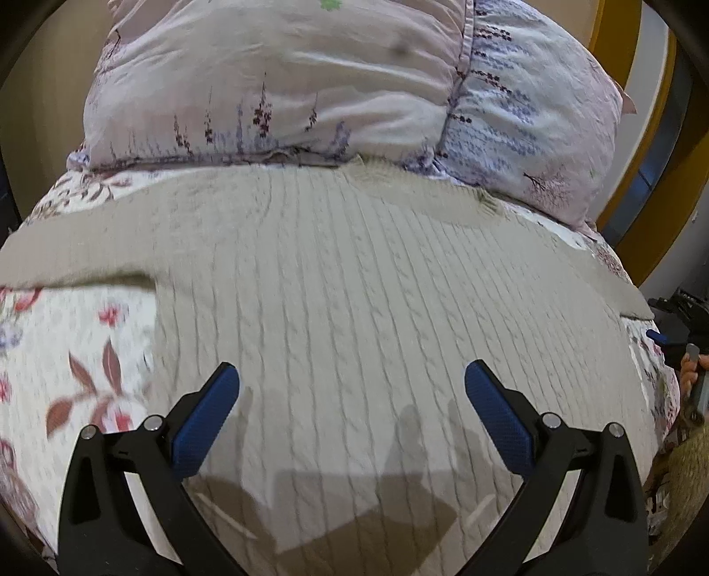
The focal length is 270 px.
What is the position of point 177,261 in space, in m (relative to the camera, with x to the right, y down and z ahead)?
(-0.122, -0.019, 0.162)

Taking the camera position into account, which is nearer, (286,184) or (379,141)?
(286,184)

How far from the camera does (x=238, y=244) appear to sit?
189 millimetres

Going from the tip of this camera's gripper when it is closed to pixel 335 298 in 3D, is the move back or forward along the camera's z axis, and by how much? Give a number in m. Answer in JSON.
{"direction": "forward", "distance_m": 0.046}

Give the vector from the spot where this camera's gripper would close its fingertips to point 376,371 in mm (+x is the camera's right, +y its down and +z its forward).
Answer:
(14, 11, 18)

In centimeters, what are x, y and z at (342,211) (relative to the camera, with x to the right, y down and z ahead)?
(-0.9, -7.1, 24.3)

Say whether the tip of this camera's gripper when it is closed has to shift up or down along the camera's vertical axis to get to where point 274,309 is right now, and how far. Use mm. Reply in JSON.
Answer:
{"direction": "up", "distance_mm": 23}

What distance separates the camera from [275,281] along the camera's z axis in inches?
6.89

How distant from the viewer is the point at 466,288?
0.698ft

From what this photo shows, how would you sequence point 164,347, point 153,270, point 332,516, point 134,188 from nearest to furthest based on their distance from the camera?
point 332,516 → point 164,347 → point 153,270 → point 134,188

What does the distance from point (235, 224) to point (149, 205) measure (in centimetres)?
9.8

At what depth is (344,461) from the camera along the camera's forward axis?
11.3 cm

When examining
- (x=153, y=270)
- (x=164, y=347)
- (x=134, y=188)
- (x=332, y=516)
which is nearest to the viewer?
(x=332, y=516)

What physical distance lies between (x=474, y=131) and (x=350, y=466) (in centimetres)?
41.7

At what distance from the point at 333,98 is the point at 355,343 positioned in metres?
0.257

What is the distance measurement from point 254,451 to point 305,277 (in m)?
0.115

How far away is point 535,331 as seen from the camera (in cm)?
19.8

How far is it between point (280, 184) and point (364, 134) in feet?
0.382

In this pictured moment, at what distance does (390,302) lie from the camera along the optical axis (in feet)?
0.606

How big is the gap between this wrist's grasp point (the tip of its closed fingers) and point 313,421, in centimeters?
3.7

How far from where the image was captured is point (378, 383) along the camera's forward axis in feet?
0.472

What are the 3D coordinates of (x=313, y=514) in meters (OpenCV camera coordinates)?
(-0.018, 0.103, 0.092)

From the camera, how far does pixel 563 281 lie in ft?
0.866

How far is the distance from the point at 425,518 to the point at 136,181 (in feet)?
1.338

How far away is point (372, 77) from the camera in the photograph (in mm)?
238

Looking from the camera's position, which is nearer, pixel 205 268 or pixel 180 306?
pixel 180 306
